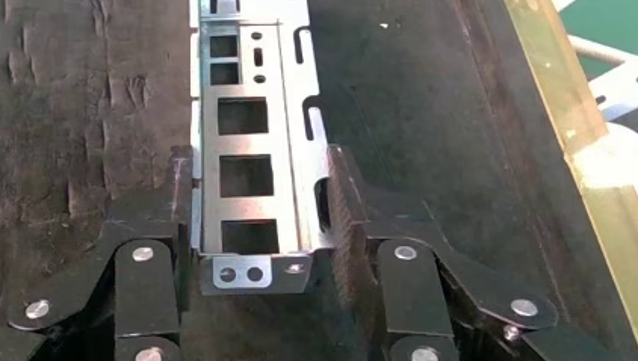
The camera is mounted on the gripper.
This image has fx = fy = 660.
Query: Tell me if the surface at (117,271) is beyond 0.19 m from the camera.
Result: No
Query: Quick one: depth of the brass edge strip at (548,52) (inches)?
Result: It's 12.4 in away.
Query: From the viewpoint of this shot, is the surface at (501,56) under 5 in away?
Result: No
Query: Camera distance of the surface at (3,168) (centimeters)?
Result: I'd estimate 15.5 cm.
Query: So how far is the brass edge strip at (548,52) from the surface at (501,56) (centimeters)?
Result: roughly 3.2 cm
